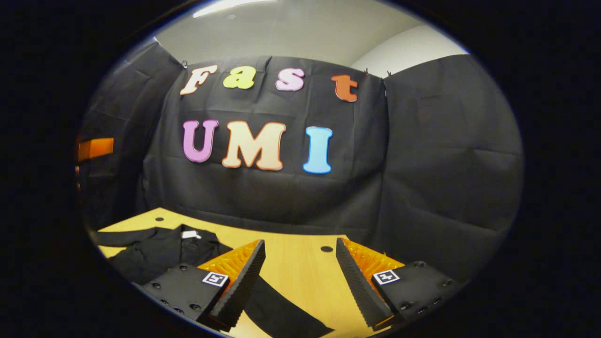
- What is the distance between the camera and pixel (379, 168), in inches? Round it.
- ~36 in
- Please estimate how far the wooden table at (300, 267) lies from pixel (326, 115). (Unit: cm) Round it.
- ~91 cm
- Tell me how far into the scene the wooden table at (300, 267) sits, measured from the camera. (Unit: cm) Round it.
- ~45 cm
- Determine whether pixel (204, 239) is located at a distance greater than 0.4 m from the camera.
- Yep
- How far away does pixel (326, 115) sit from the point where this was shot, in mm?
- ~859 mm
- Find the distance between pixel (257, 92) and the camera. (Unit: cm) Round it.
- ~82 cm
